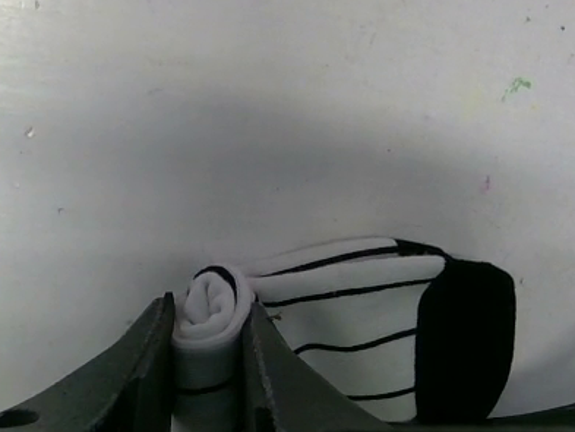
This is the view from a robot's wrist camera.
Does the surface at (x=262, y=334) fall at a range of less than 0.2 m from the camera? Return a boolean.

True

Which is more close to camera, the surface at (x=259, y=148) or the surface at (x=21, y=129)?

The surface at (x=21, y=129).

From the viewpoint of this shot, is the surface at (x=205, y=51) under 0.1 m away? Return a boolean.

False

For this image, is the surface at (x=249, y=59) less than 0.11 m away from the camera? Return a boolean.

False

How far does the camera sit from the surface at (x=151, y=214)? No need to be exact.

0.14 m.

How far does the camera sit from the surface at (x=103, y=363)? No need to be exact.

0.10 m.

Quick check: how far is the surface at (x=151, y=214) from the surface at (x=103, y=363)? No need to be exact.

0.05 m.

